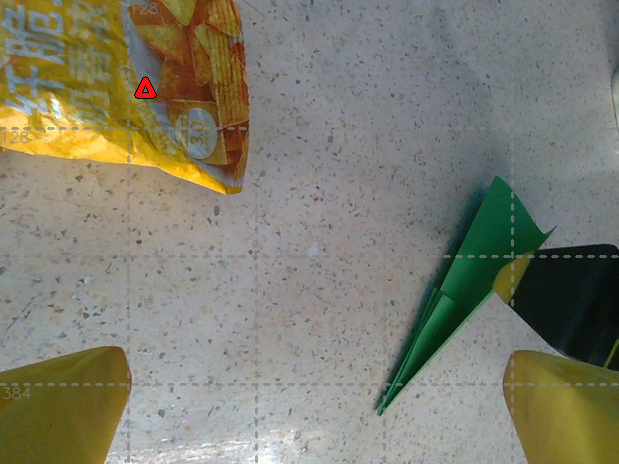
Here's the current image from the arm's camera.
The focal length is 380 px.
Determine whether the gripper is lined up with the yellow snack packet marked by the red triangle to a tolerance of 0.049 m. No.
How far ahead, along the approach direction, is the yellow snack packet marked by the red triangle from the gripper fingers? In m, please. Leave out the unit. 0.081
